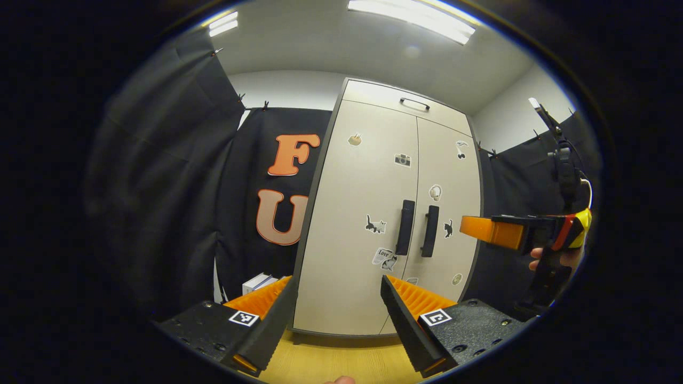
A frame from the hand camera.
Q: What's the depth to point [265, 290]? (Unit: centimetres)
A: about 10.1 centimetres
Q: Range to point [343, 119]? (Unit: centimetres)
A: about 45.6 centimetres
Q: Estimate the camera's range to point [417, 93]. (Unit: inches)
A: about 20.4 inches
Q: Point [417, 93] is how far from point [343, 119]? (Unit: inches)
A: about 14.4 inches
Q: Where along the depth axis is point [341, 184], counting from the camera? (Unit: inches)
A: about 16.2 inches
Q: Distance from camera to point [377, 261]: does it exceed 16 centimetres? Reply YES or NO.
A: YES
